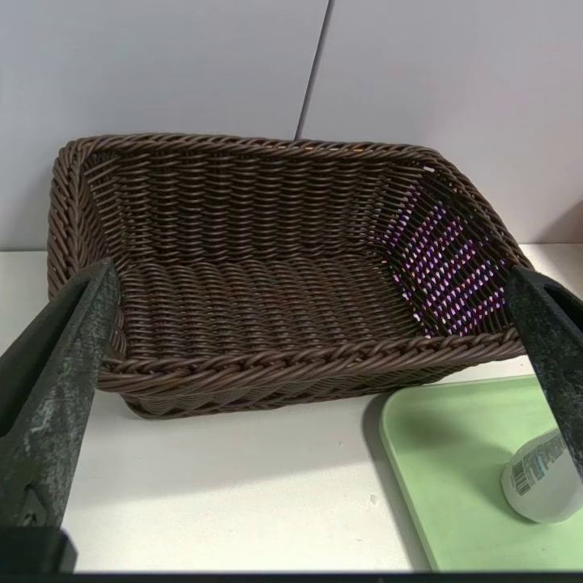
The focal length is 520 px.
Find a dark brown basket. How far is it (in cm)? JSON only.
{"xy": [315, 256], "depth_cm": 44.9}
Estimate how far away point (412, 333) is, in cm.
40.6
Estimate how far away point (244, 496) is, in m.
0.306
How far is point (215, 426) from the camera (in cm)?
33.5
